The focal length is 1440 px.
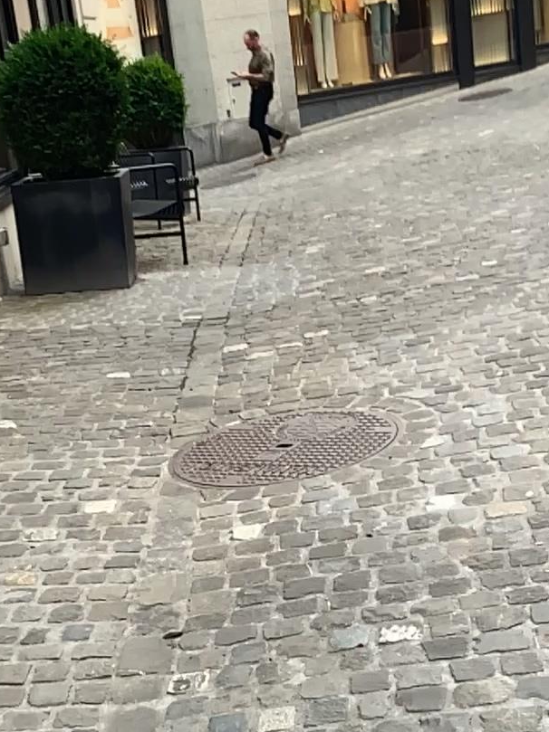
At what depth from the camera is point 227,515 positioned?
3.75 meters

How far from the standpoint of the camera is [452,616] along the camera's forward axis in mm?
2938

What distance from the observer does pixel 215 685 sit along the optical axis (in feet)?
9.27

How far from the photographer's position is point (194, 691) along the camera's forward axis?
2.81 meters

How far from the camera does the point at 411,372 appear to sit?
4.75 m

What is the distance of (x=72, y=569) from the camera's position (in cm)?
351
